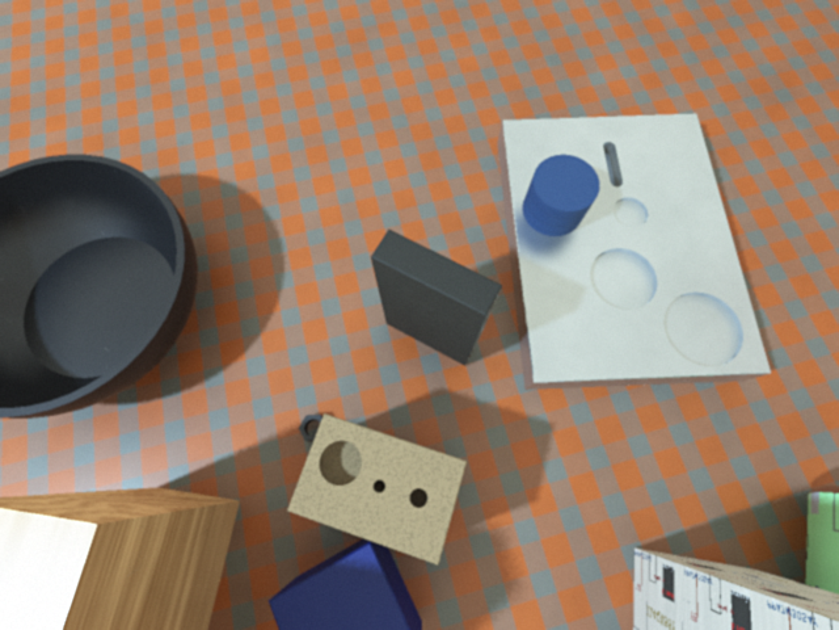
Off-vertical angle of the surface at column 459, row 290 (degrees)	89
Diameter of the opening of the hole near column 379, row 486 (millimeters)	6
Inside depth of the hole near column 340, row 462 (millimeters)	11
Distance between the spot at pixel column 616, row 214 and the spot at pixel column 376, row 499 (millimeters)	252
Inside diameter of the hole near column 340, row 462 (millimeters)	21
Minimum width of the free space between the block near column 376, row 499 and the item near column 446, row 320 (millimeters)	63
